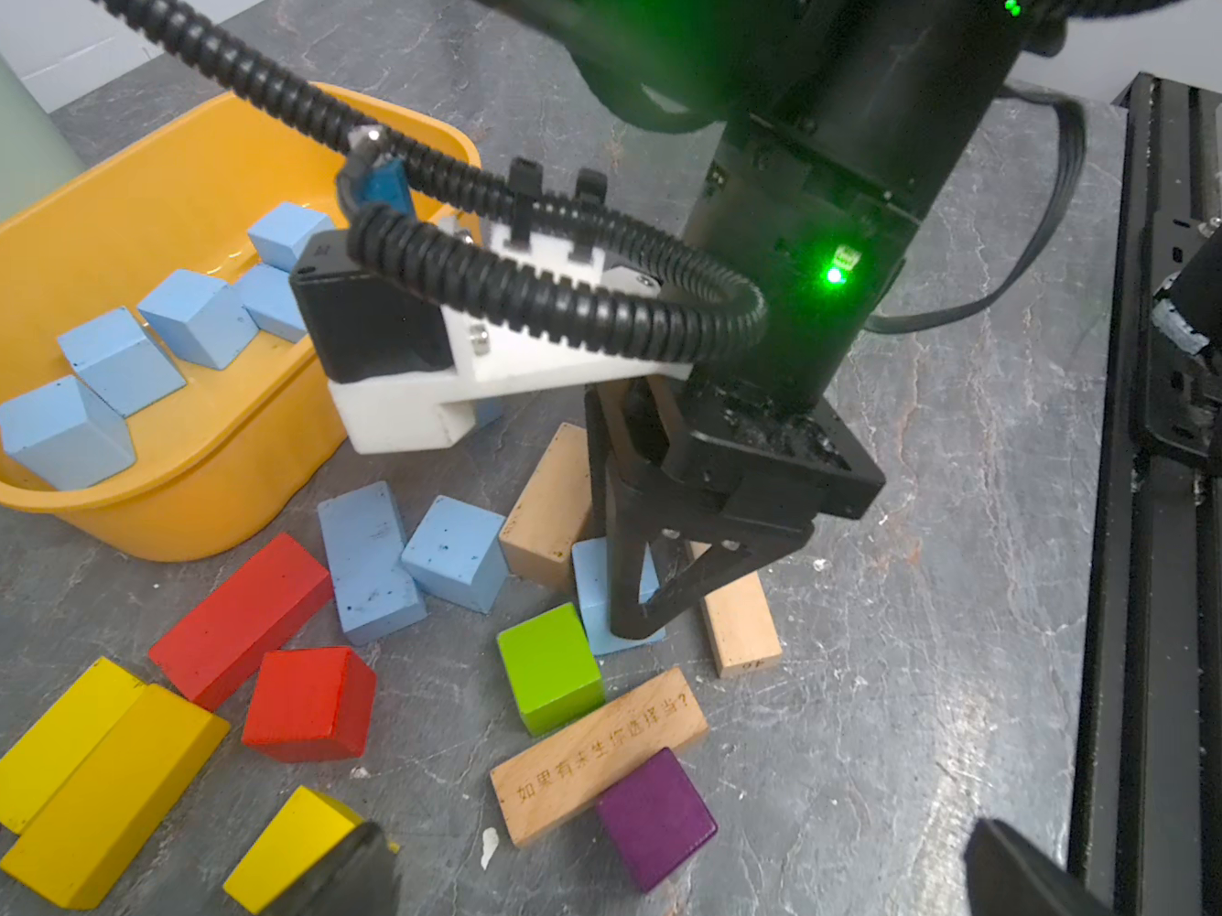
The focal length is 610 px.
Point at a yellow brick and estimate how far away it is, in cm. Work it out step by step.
Location: (94, 824)
Endpoints: (77, 768), (155, 828)
Apparent size = √((155 − 77)² + (828 − 768)²) = 98 px
Real size ≈ 3.2 cm
Distance from the camera = focal length × real size ÷ apparent size = 610 × 3.2 ÷ 98 = 19.9 cm
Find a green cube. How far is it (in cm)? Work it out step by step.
Location: (552, 668)
Endpoints: (531, 619), (571, 721)
Apparent size = √((571 − 531)² + (721 − 619)²) = 110 px
Real size ≈ 3.7 cm
Distance from the camera = focal length × real size ÷ apparent size = 610 × 3.7 ÷ 110 = 20.5 cm
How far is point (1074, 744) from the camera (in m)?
0.240
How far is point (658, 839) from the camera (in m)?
0.190
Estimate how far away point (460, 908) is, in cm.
20.3
